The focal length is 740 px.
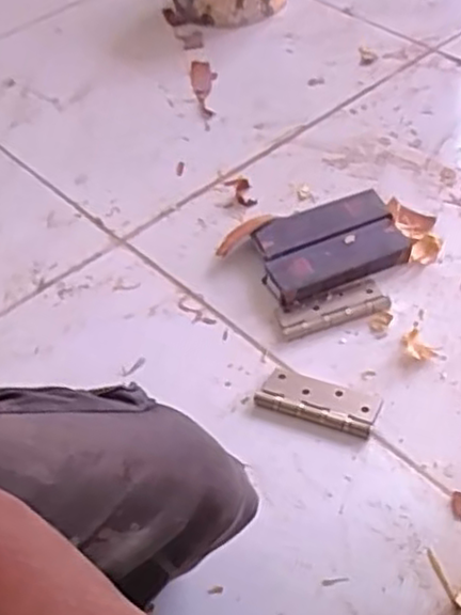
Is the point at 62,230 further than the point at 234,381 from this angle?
Yes

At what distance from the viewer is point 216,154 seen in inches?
36.14

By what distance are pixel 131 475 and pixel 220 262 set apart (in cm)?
37.9

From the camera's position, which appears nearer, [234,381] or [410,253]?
[234,381]

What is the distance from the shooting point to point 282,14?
1.138m

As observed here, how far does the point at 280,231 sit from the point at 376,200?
10.9 centimetres

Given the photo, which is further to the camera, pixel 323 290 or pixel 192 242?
pixel 192 242

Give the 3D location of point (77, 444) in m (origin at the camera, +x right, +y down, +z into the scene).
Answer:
(-0.088, 0.081, 0.439)

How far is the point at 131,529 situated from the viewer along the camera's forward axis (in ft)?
1.400

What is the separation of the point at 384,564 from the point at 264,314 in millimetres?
282

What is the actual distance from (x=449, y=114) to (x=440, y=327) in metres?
0.363

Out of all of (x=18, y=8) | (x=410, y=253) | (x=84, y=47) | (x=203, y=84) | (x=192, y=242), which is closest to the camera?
(x=410, y=253)

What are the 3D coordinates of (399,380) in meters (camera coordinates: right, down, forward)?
(0.149, 0.065, 0.635)

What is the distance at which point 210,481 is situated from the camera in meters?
0.445

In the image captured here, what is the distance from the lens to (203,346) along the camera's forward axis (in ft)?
2.288

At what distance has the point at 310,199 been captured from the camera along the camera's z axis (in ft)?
2.693

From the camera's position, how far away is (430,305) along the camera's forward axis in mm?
687

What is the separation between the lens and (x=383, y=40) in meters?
1.069

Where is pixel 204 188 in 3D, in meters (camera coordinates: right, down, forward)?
(-0.026, -0.130, 0.869)

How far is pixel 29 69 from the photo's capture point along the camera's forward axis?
111.9 centimetres

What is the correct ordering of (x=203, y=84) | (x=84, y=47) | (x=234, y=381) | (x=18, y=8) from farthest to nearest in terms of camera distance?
1. (x=18, y=8)
2. (x=84, y=47)
3. (x=203, y=84)
4. (x=234, y=381)

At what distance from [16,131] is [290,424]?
597 millimetres

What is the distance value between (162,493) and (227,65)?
2.472ft
